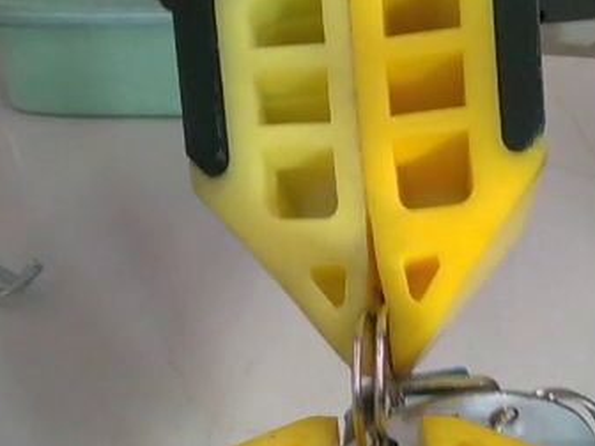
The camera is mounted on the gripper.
Estimate how far from the lens point x=464, y=261 is.
A) 16.0 inches
B) 7.6 inches
C) 33.6 inches
D) 3.6 inches
Answer: D
What's the z-distance of point x=555, y=218 from the camera?
A) 5.2 inches
B) 9.3 inches
C) 16.7 inches
D) 2.9 inches
Answer: C
Checking: how far is point x=68, y=411 from my camera right now?
A) 13.4 inches
B) 50.2 inches
C) 20.8 inches
D) 32.3 inches
Answer: A
Which of point x=425, y=146 and point x=562, y=220 is at the front, depth-wise?
A) point x=425, y=146
B) point x=562, y=220
Answer: A
Need depth of point x=158, y=308 from the camera.
A) 15.4 inches
B) 7.8 inches
Answer: A
What depth does the camera see point x=309, y=238 at?
A) 3.8 inches
B) 1.9 inches
Answer: A
In three-dimensional space, how far apart are point x=68, y=411 and point x=425, y=146?
A) 8.0 inches
B) 11.5 inches
Answer: B
